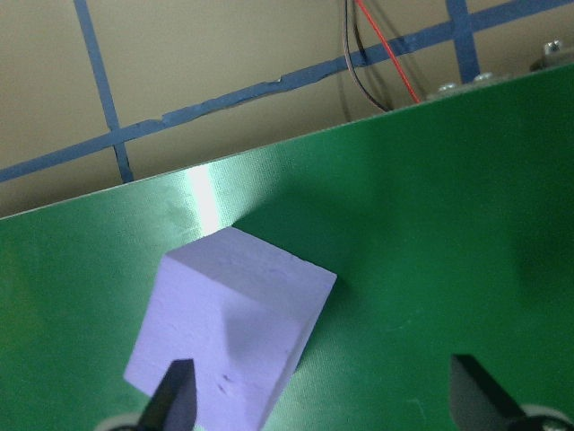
The estimated depth of the point at [300, 140] from the camera is 191 millimetres.
A string stretched from the point at [179, 127] to the point at [411, 221] would measure 177 millimetres.
The distance between the lens and the point at [179, 127] is 285 millimetres.
The depth of the point at [505, 35] is 220 millimetres.
